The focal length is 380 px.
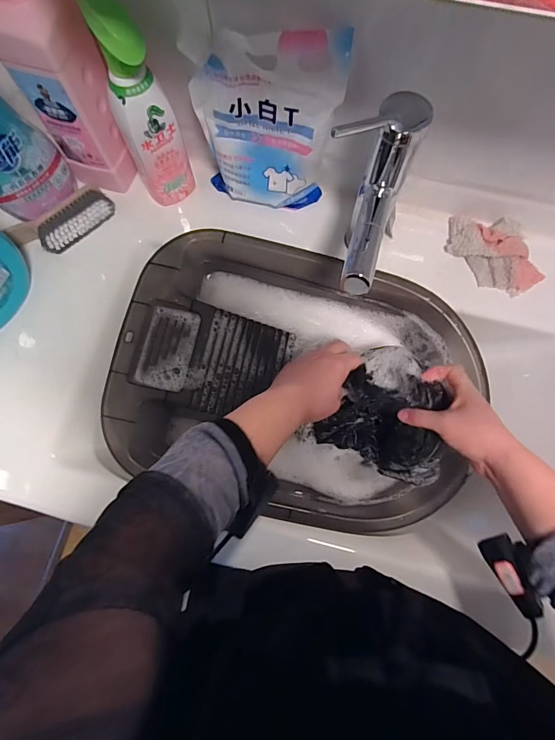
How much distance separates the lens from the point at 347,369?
450mm

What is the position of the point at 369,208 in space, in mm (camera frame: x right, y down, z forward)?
(96, -168, 400)

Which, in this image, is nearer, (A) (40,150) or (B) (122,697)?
(B) (122,697)

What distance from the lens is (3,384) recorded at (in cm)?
57.8

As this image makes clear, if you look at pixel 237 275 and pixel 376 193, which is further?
pixel 237 275

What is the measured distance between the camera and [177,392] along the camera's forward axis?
1.567 feet

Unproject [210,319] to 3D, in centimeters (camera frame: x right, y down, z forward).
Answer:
(-8.7, -6.6, 49.9)

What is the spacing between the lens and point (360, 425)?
1.715ft

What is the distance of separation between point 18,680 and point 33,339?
1.666 ft

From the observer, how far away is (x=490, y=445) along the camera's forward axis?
15.15 inches

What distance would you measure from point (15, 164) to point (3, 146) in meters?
0.021

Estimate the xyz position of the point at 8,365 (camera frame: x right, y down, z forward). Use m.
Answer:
(-0.397, -0.007, 0.567)

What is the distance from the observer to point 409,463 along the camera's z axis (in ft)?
1.565

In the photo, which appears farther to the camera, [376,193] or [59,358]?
[59,358]

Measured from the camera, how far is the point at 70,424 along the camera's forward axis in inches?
19.22

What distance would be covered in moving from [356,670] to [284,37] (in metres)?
0.485

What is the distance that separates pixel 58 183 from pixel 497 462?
24.20 inches

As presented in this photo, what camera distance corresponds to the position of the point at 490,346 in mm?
524

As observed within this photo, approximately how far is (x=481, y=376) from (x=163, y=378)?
0.406 metres

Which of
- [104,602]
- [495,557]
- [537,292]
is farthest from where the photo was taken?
[537,292]

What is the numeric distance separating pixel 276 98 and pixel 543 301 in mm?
476

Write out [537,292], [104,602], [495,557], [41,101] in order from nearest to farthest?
[104,602]
[495,557]
[41,101]
[537,292]

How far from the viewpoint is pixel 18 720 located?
161 millimetres
